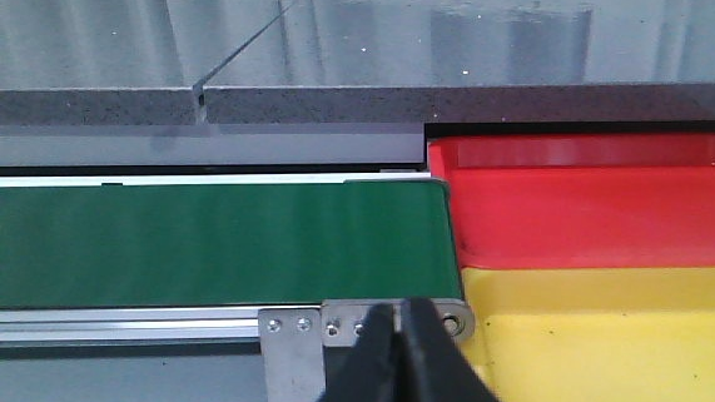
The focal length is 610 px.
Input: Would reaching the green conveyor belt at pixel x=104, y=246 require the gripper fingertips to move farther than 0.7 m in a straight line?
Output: nope
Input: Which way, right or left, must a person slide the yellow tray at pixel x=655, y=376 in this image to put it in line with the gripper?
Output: left
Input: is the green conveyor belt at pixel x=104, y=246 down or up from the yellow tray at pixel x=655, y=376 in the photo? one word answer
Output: up
